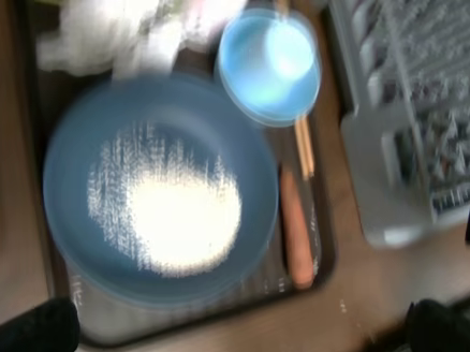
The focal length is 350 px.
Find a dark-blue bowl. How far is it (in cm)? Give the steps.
Location: (177, 100)
Edge pixels: (44, 200), (277, 181)
Apparent span = √((277 - 44)² + (200 - 181)²) = 234 px
True span ≈ 20.9 cm
Distance = focal length · true span / apparent span = 350 · 20.9 / 234 = 31.3 cm
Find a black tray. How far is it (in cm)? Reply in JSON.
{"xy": [117, 323], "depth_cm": 30.8}
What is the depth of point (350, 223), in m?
0.444
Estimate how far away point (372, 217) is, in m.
0.436
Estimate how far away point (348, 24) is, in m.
0.409
